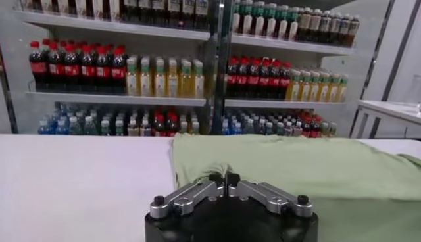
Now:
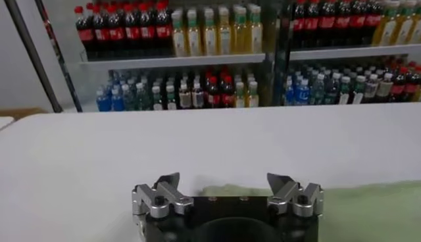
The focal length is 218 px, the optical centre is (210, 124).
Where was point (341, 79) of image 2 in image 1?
[266, 124]
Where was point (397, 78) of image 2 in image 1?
[305, 126]
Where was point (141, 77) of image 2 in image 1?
[90, 111]
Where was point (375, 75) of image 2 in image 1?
[290, 123]
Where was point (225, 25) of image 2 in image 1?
[174, 73]
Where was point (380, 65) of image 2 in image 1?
[294, 115]
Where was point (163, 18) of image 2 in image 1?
[119, 61]
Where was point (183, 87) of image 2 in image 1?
[132, 123]
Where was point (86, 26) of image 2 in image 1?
[40, 59]
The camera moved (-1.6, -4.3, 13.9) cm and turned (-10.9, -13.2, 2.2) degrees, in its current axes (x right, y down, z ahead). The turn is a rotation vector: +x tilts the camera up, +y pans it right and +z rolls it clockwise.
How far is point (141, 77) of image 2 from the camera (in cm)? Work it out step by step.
Match in image 1: (90, 111)
Lens distortion: small
Without the rotation = (90, 111) rotated by (10.9, 13.2, -2.2) degrees = (146, 75)
Shift in x = 146 - 141 = 5 px, too small to triangulate
Depth: about 123.9 cm
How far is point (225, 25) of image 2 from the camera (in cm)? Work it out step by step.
Match in image 1: (174, 73)
Lens distortion: small
Without the rotation = (174, 73) rotated by (10.9, 13.2, -2.2) degrees = (221, 28)
Shift in x = 221 - 225 = -4 px, too small to triangulate
Depth: about 98.6 cm
